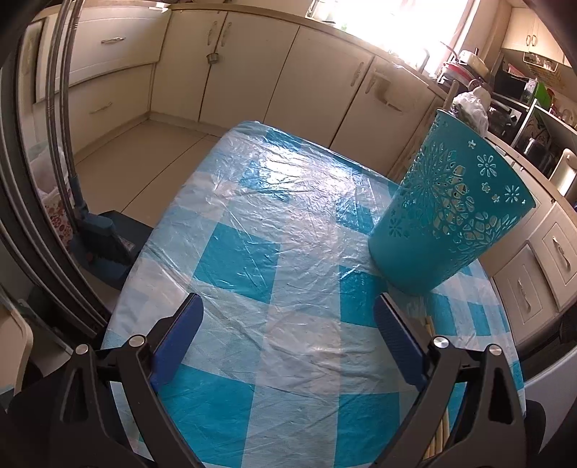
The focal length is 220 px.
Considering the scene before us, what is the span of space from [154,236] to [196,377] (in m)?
0.10

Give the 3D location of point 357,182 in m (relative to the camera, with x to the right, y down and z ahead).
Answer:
(0.108, -0.080, 0.322)

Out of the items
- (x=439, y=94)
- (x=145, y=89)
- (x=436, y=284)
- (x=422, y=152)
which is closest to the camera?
(x=422, y=152)

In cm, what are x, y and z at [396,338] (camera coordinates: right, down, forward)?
(4.9, 4.7, 8.2)

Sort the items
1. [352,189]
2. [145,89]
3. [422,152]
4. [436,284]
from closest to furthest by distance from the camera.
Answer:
[422,152] → [436,284] → [352,189] → [145,89]

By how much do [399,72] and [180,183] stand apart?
1.04 metres

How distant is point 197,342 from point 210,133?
4.167 ft

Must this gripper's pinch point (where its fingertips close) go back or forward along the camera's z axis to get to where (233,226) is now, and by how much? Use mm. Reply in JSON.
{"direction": "forward", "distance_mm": 51}

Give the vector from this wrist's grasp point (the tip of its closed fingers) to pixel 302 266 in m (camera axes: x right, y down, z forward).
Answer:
(0.013, -0.009, 0.049)

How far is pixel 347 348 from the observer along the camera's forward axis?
141 millimetres

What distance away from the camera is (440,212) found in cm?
14.4

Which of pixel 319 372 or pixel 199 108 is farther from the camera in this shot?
pixel 199 108

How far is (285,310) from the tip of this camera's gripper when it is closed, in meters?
0.03

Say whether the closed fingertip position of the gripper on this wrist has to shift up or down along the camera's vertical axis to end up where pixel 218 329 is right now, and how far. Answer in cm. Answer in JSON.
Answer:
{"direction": "down", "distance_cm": 2.3}

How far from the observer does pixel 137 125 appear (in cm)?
100.5

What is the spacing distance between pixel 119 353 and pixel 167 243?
0.339 ft

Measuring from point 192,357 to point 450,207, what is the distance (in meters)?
0.20

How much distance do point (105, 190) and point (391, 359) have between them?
39.29 inches

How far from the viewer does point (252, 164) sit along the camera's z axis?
9.92 inches

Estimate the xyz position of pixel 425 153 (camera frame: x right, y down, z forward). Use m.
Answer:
(0.118, -0.069, 0.154)

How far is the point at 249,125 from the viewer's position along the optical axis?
317mm

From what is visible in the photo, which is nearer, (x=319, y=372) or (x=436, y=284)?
(x=319, y=372)

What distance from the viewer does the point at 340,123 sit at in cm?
99.8

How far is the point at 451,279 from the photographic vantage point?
250mm

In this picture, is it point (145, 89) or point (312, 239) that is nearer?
point (312, 239)

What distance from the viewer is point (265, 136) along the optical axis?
0.31 m

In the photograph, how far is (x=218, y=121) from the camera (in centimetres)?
107.7
